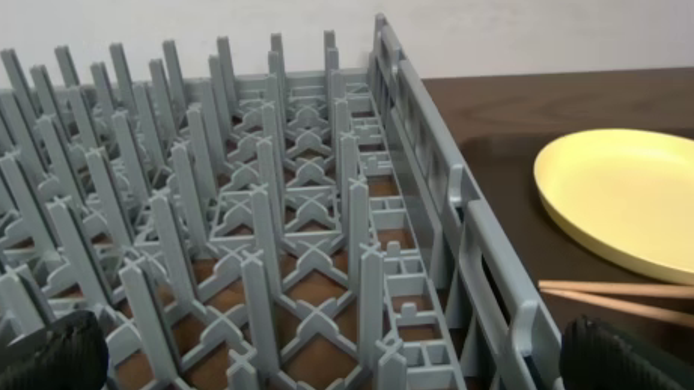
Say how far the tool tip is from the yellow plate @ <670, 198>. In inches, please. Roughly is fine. 15 inches
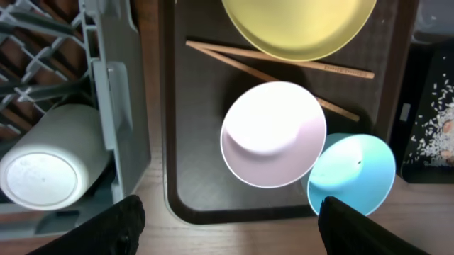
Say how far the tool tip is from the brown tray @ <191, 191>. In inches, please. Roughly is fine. 8 inches
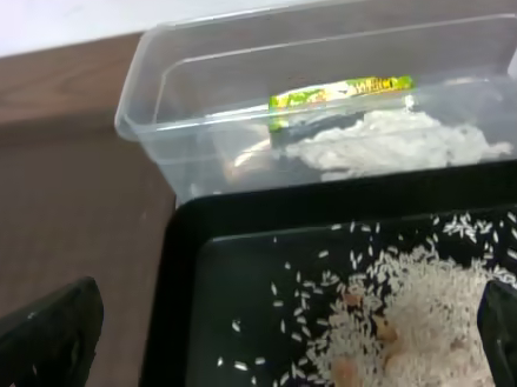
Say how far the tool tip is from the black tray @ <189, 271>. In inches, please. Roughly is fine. 7 inches
